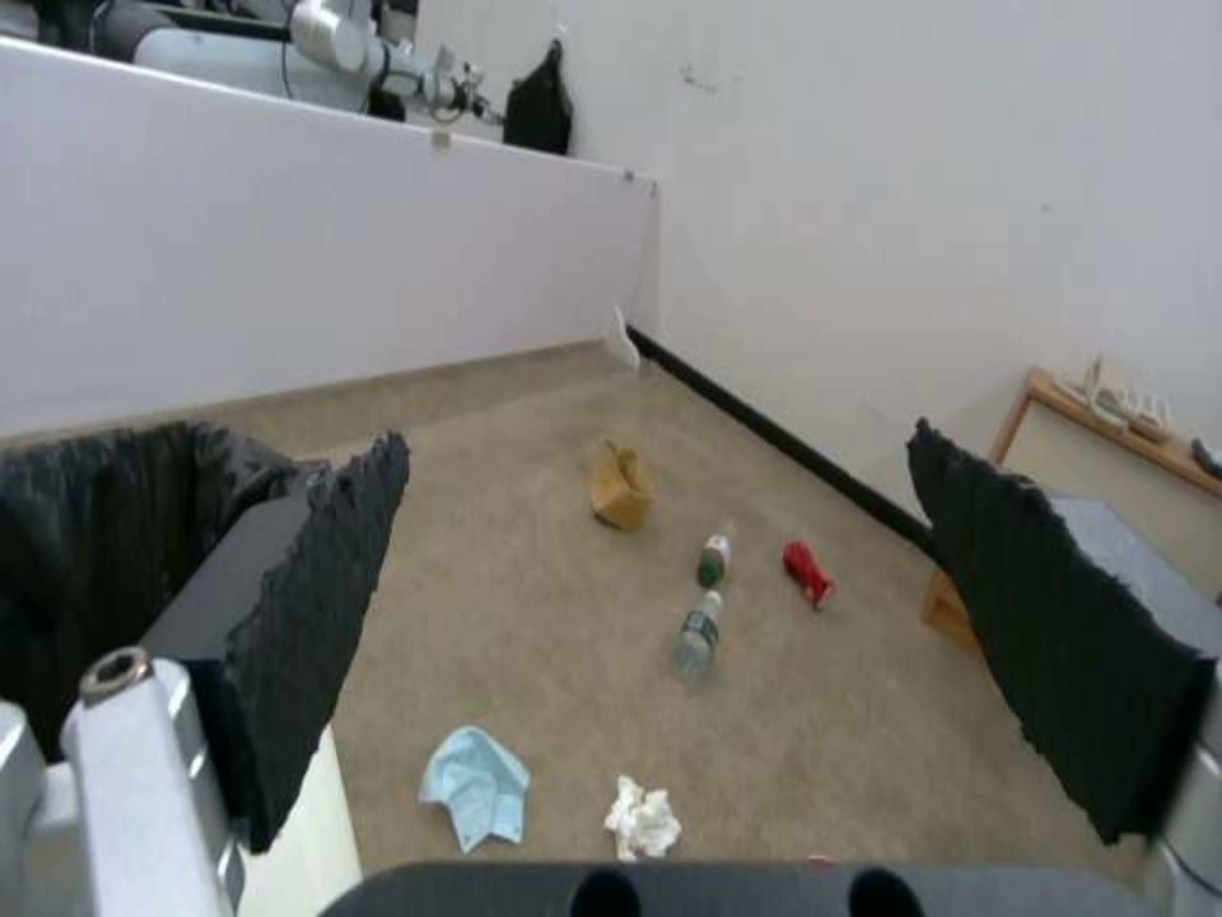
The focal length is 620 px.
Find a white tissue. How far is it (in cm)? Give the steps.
Position in the image: (642, 819)
Opposite edges: (608, 813), (678, 835)
Size in pixels = sqrt((678 - 608)^2 + (835 - 813)^2) = 73 px
Physical size ≈ 8.9 cm
Depth = focal length * physical size / size in pixels = 620 * 8.9 / 73 = 75.6 cm
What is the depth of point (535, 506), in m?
1.218
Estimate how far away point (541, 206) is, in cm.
156.7
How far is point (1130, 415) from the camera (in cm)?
119.3
